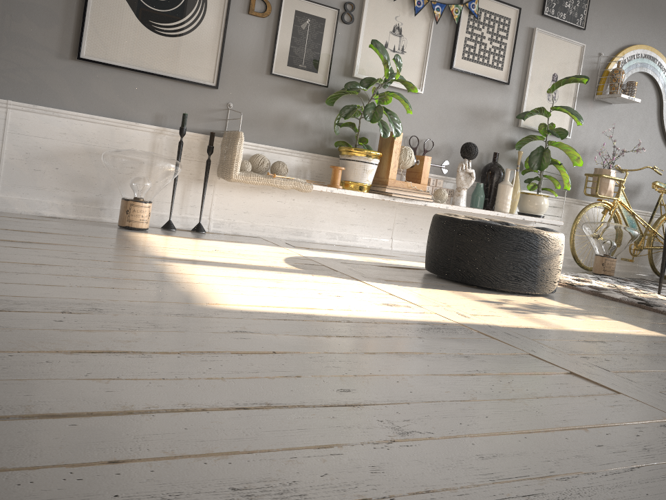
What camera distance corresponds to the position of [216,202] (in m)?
3.84

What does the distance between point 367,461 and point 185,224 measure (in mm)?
2993

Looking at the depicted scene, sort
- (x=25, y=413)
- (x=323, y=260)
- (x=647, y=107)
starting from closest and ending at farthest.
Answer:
(x=25, y=413) → (x=323, y=260) → (x=647, y=107)

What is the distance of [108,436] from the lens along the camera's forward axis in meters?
0.93

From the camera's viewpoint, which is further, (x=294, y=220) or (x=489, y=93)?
(x=489, y=93)

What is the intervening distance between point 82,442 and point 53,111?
289 centimetres

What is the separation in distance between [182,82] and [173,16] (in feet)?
1.26

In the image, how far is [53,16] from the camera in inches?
128

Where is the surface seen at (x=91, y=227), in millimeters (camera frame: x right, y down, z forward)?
(-1263, -119, 3191)

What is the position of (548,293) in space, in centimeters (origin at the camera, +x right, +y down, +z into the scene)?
(112, 22, 316)

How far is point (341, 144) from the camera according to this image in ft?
13.2

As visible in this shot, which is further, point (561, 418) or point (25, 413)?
point (561, 418)

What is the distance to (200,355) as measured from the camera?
1371 millimetres

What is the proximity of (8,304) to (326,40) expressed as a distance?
2973mm

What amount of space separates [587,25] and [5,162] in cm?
453

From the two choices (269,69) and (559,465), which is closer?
(559,465)

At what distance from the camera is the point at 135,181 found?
322 cm

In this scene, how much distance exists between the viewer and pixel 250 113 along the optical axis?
151 inches

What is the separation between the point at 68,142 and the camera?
11.2 ft

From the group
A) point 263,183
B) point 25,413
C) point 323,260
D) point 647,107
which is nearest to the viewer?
point 25,413

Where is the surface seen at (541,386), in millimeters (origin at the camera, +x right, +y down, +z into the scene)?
(519, 339, 1543)

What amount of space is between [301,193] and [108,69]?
1424mm

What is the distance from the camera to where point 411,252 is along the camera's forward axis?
4521mm
